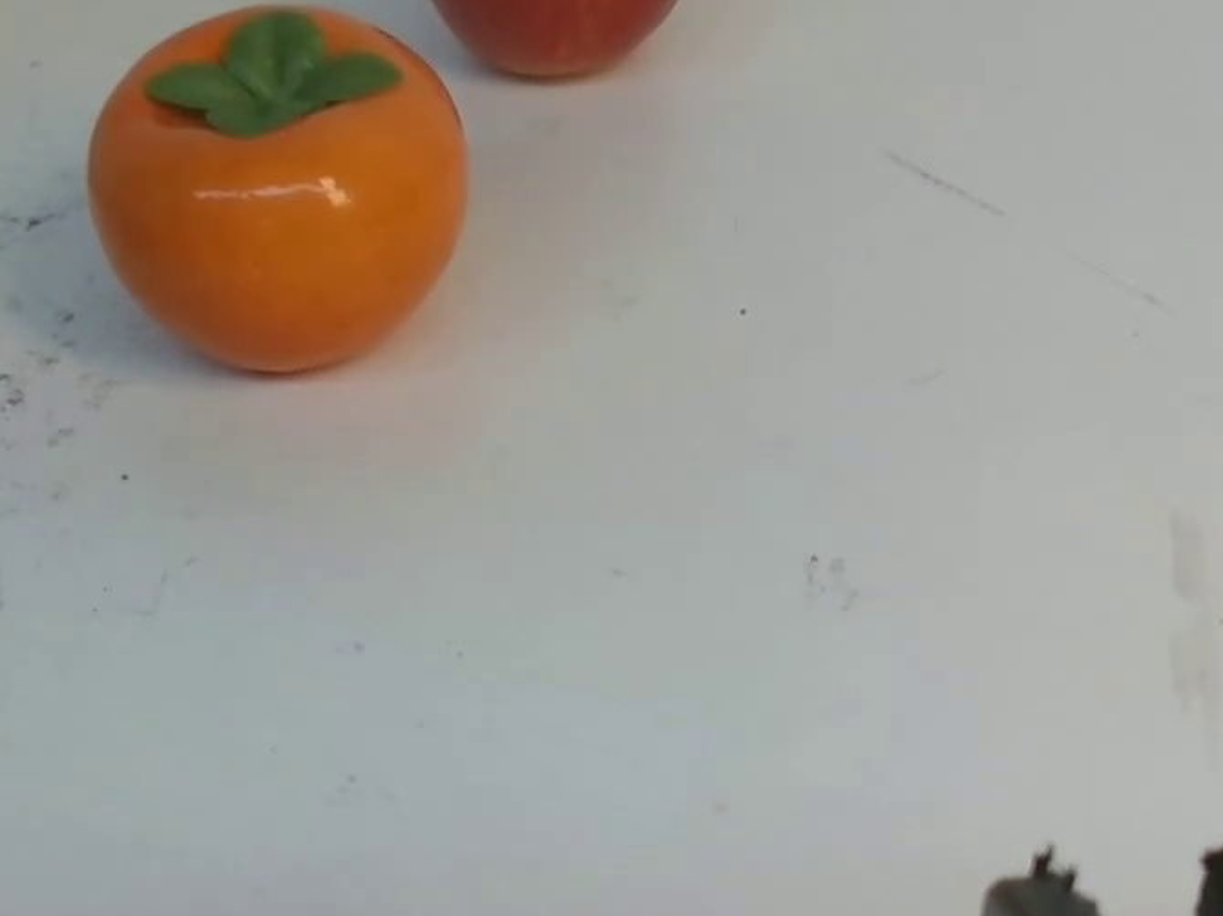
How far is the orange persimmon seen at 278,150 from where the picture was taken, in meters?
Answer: 0.330m
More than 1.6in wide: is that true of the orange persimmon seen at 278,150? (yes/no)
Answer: yes
